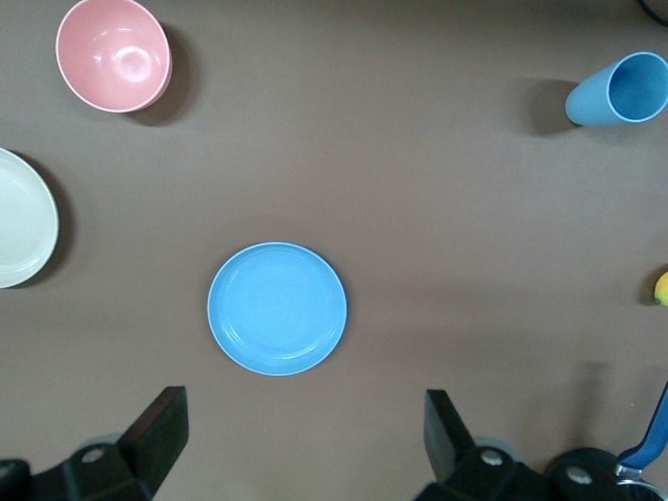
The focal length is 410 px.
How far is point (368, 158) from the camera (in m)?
0.569
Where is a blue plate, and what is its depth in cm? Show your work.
Pixel: (277, 308)
Opposite edges: (208, 308), (346, 308)
Size in pixels = 346 - 208 = 138 px
Actual size: about 19.9 cm
Depth = focal length * actual size / size in pixels = 410 * 19.9 / 138 = 59.1 cm
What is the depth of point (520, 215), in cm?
58.8
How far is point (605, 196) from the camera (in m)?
0.587
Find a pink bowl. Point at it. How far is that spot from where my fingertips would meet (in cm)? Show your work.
Where the fingertips would meet: at (309, 399), depth: about 16.4 cm
Pink bowl: at (112, 46), depth: about 51.8 cm
Ahead = object depth - fingertip depth = 51.8 - 16.4 = 35.4 cm
Right of the fingertips: about -28.0 cm
Down from the fingertips: about -32.6 cm
Straight-line distance = sqrt(ahead^2 + right^2 + down^2) = sqrt(35.4^2 + (-28.0)^2 + (-32.6)^2) = 55.7 cm
